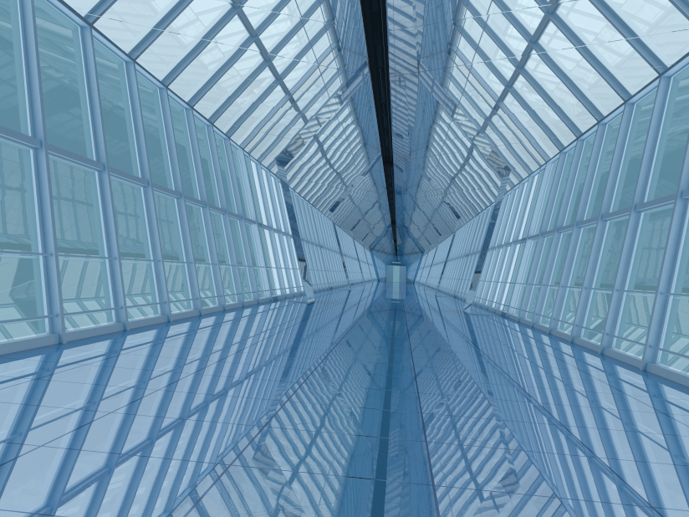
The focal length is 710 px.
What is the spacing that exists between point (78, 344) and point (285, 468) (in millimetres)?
5260

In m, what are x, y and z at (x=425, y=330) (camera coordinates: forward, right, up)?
(14.41, 1.49, -1.25)

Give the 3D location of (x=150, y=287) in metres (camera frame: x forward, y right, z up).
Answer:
(28.63, -7.43, -1.05)

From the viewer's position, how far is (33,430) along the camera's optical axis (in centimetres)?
444

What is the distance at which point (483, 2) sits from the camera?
7.20 m

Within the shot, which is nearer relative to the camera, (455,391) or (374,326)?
(455,391)

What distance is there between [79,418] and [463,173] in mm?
18103

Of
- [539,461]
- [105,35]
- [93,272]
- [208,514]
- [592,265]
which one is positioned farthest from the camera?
[93,272]

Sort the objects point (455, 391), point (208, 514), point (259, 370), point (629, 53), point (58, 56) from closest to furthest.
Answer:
point (208, 514), point (455, 391), point (259, 370), point (629, 53), point (58, 56)

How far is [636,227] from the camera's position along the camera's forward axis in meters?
12.0

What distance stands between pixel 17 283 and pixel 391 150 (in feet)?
74.0

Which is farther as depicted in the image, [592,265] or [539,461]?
[592,265]

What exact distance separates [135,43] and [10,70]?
1176 inches

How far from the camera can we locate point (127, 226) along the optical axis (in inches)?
1165

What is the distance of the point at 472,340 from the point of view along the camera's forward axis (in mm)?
13015

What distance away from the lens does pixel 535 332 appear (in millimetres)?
16105

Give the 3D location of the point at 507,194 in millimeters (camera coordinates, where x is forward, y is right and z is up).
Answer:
(22564, 5043, 1950)

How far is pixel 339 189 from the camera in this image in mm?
27974

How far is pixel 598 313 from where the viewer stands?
26.2 metres

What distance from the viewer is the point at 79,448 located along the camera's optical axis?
4.13 meters

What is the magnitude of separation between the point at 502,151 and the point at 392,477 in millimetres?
15368

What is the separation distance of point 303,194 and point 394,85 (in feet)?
82.7
